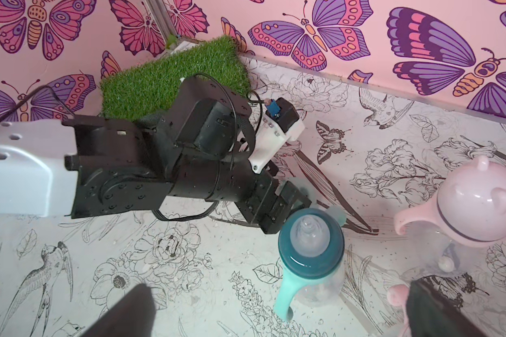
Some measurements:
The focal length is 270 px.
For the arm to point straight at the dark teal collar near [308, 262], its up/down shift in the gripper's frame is 12.6 cm down.
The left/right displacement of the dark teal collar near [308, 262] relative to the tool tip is 2.6 cm right.
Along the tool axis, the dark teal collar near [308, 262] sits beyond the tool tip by 12.6 cm.
